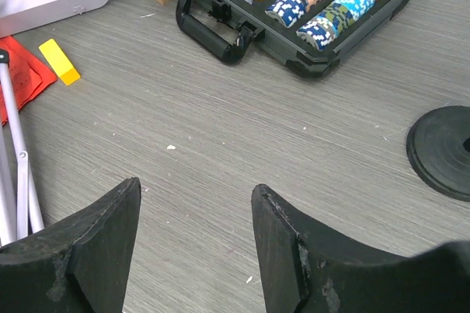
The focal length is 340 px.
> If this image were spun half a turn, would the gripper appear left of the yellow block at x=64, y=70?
Yes.
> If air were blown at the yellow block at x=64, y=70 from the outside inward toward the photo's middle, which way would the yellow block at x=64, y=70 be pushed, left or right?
Right.
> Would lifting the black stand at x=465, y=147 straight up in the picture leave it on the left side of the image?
No.
